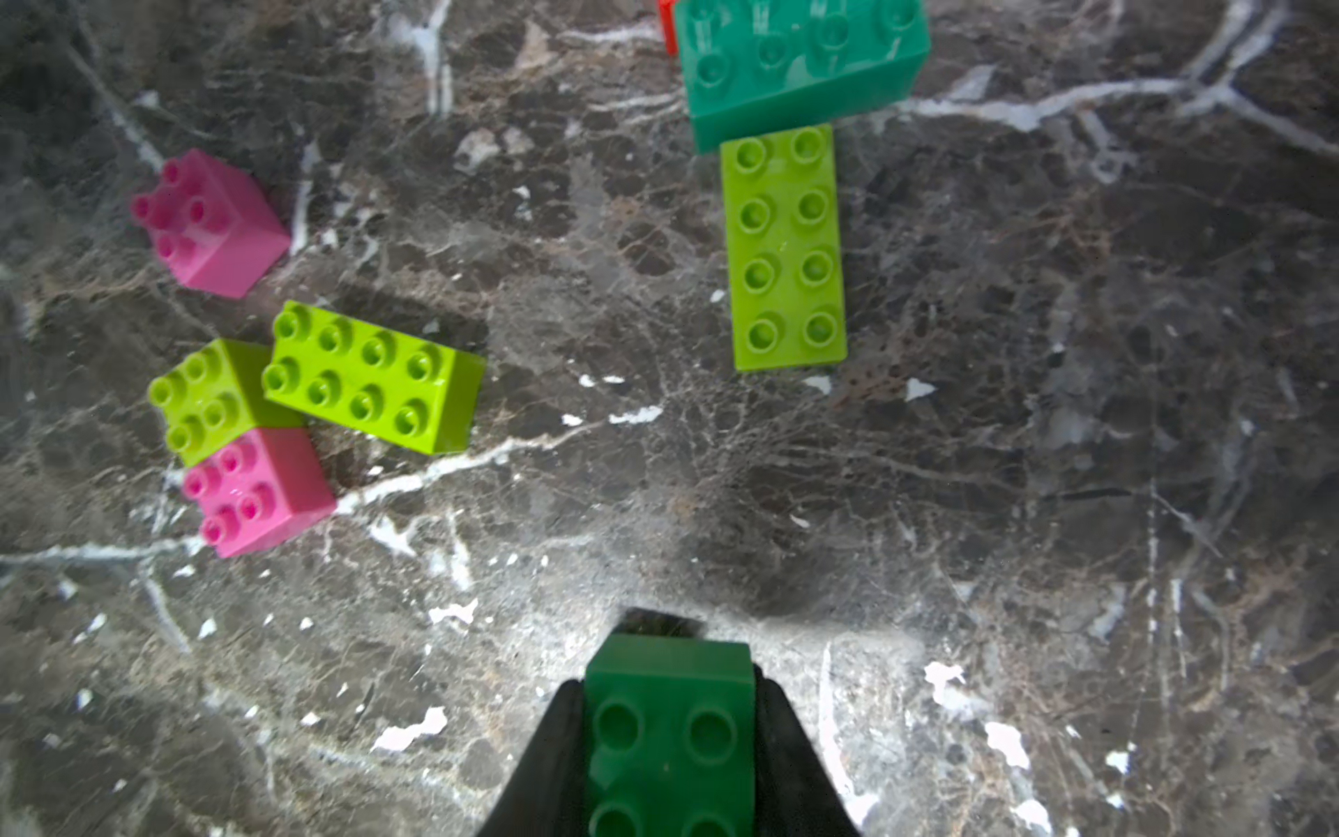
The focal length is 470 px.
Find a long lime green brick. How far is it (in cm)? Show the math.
Position in the image: (369, 379)
Endpoints: (273, 352), (473, 411)
Apparent span = sqrt((473 - 273)**2 + (411 - 352)**2) = 209 px
Physical span ~ 6.7 cm
Depth = focal length * physical span / apparent span = 470 * 6.7 / 209 = 15.1 cm
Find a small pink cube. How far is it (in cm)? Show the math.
Position in the image: (206, 216)
Endpoints: (167, 266), (252, 181)
Apparent span = sqrt((252 - 167)**2 + (266 - 181)**2) = 120 px
Physical span ~ 4.0 cm
Depth = focal length * physical span / apparent span = 470 * 4.0 / 120 = 15.7 cm
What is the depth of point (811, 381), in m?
0.14
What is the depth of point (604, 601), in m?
0.16
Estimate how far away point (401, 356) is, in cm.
14.7
